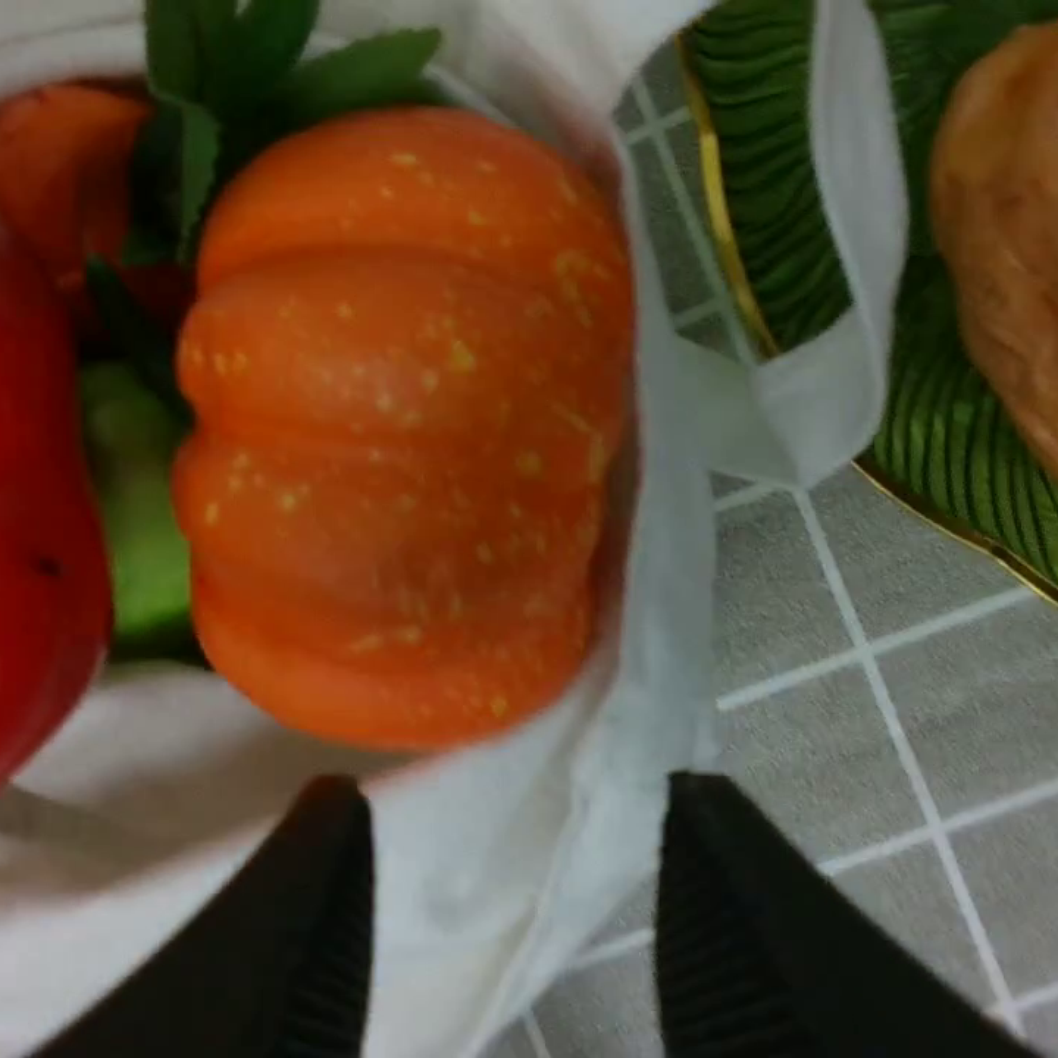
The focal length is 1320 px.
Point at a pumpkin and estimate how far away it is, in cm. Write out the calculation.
Location: (404, 340)
Edges: (390, 749), (414, 109)
Size in the image = sqrt((414 - 390)^2 + (749 - 109)^2) = 640 px
Real size: about 8.2 cm
Depth = focal length * real size / size in the image = 1320 * 8.2 / 640 = 16.9 cm
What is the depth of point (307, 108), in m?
0.186
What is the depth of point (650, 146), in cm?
28.6
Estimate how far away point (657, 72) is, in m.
0.285
